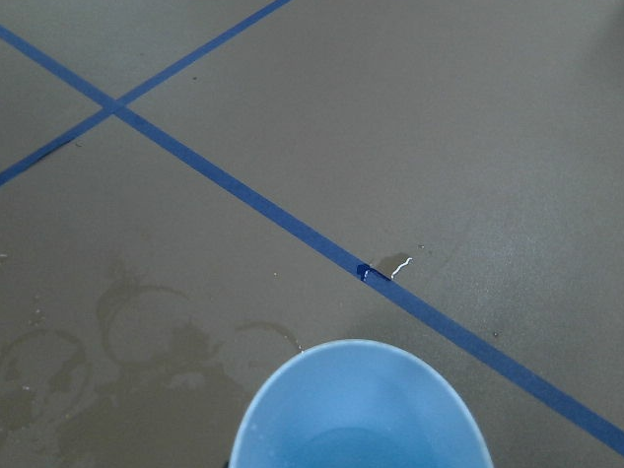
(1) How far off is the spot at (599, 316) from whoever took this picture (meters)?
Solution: about 0.236m
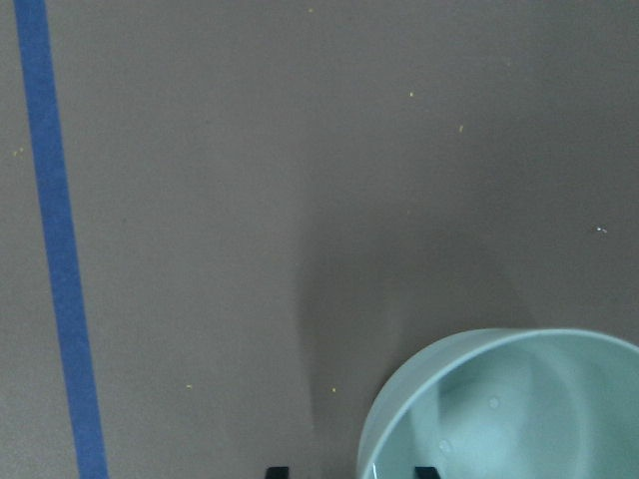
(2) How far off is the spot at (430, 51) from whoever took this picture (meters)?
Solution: about 0.180m
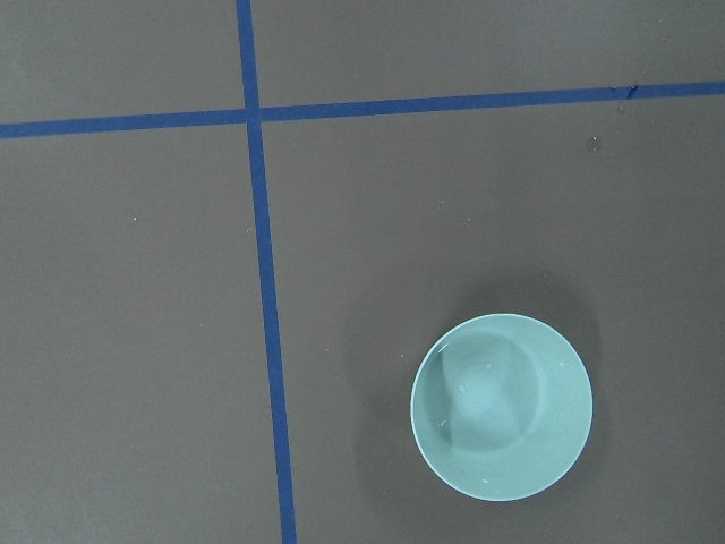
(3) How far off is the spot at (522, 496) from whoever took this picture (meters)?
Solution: about 0.353m
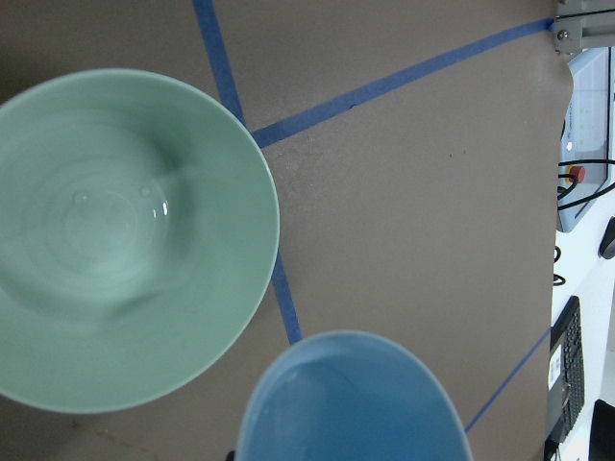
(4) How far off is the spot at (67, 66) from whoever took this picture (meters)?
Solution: about 0.168m
